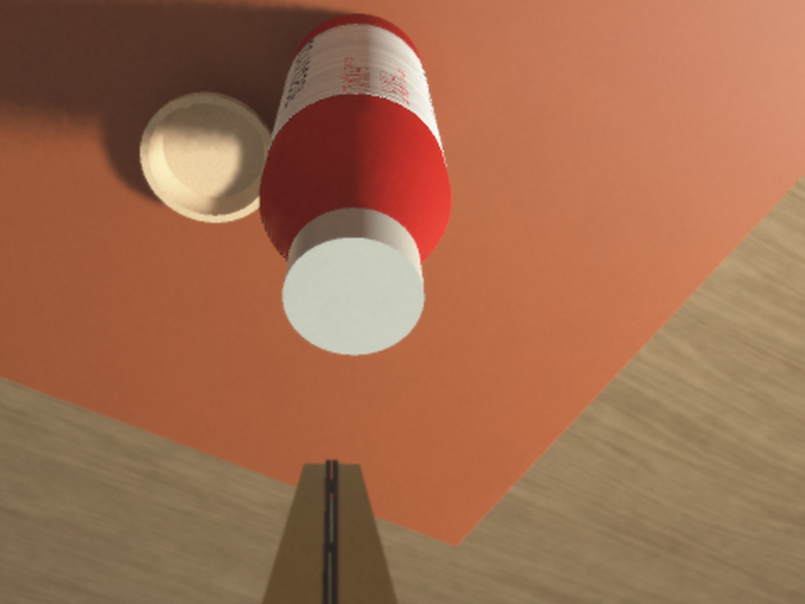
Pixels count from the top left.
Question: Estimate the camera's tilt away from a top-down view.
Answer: ~35 degrees.

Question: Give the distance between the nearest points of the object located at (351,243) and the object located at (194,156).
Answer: ~1 centimetre.

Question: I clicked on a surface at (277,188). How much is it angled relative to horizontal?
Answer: ~67 degrees.

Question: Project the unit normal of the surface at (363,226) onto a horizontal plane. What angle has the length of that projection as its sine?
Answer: ~90 degrees.

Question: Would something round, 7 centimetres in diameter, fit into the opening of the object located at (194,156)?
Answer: No.

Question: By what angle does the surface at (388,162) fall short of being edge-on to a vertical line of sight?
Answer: ~23 degrees.

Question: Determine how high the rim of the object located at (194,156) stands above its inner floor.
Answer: ~1 centimetre.

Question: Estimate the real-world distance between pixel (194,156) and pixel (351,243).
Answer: ~16 centimetres.

